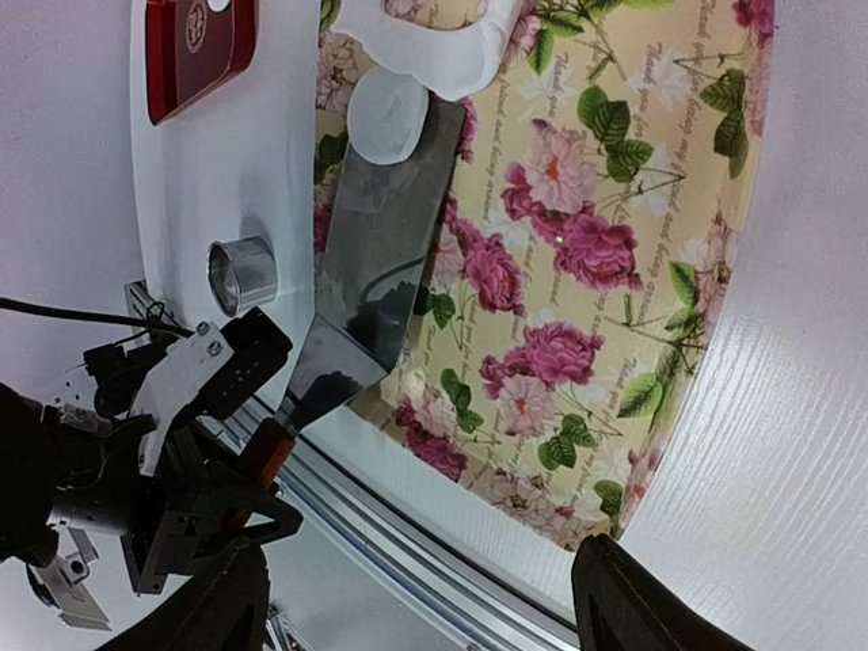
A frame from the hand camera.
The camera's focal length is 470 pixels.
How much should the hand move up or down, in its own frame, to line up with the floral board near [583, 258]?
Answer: 0.035 m up
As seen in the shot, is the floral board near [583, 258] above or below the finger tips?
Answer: above
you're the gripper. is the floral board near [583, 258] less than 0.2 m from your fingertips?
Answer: yes
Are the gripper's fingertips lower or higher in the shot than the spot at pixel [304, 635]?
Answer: higher
